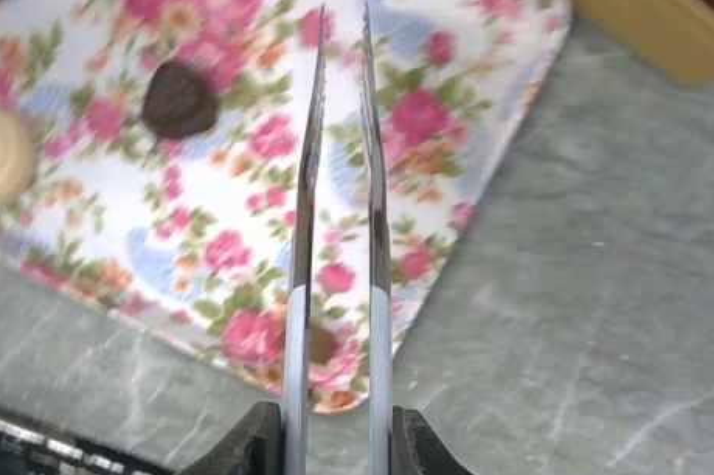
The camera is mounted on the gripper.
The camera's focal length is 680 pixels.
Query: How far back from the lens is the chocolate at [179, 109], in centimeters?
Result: Roughly 28.5 centimeters.
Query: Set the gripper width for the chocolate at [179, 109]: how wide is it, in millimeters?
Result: Roughly 30 millimeters.
